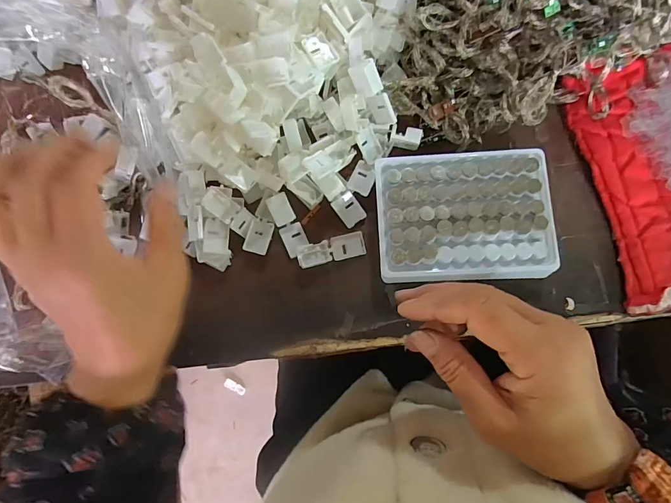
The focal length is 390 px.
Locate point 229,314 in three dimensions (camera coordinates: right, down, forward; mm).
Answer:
(-89, 53, 325)

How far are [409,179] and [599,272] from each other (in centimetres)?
16.9

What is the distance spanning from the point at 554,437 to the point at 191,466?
3.394ft

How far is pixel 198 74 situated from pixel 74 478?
26.6 cm

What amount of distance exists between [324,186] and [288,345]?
13.2cm

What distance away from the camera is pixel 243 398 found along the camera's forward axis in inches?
39.35

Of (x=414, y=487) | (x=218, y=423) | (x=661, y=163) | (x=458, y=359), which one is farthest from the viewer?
(x=218, y=423)

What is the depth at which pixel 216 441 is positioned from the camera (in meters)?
0.99

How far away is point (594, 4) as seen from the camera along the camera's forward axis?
27.6 centimetres

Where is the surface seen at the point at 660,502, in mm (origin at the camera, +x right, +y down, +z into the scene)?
(159, 123, 193)

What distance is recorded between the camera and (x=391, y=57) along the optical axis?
1.111 ft

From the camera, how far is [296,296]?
32.2cm

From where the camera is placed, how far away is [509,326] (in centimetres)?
19.0

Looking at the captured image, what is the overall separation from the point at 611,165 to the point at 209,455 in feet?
3.43

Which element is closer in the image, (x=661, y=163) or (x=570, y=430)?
(x=570, y=430)

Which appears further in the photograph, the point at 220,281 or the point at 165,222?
the point at 220,281

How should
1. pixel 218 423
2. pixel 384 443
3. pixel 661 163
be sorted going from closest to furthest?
pixel 384 443, pixel 661 163, pixel 218 423

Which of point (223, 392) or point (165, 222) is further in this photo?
point (223, 392)

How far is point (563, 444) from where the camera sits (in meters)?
0.19

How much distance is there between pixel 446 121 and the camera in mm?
324

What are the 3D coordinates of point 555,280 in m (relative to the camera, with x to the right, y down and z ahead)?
(0.176, 0.023, 0.315)

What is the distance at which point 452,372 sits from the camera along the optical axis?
0.699ft

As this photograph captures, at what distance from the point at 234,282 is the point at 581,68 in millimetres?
331
